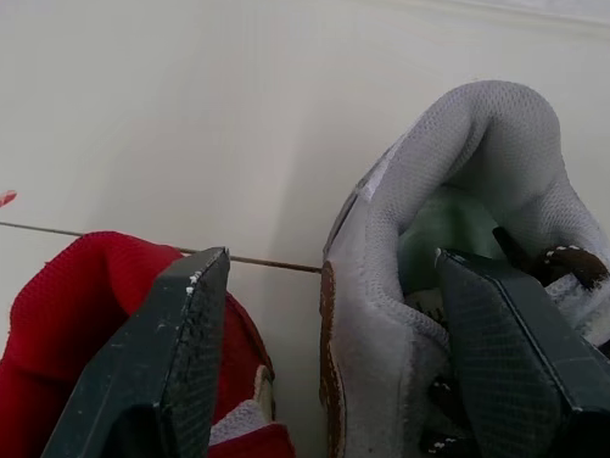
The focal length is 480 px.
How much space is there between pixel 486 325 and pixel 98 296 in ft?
0.231

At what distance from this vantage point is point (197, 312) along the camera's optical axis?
7.9cm

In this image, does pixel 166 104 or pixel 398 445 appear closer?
pixel 398 445

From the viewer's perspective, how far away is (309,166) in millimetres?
174

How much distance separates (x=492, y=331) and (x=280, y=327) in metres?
0.076

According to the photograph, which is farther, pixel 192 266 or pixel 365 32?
pixel 365 32

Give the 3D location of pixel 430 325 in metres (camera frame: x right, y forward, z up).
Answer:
(0.022, 0.084, -0.017)

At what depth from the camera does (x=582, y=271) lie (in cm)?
8.0

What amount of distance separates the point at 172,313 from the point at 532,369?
0.052 meters

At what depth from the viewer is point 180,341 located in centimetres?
6.8

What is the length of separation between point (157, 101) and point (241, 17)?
0.184 ft

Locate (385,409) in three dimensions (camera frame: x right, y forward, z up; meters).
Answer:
(0.014, 0.086, -0.032)

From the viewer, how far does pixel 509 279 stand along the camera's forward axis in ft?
0.273

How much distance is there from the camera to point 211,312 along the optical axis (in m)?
0.090

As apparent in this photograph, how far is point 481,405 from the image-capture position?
0.081 meters

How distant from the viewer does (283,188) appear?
0.171 meters

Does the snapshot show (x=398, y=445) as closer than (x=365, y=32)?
Yes
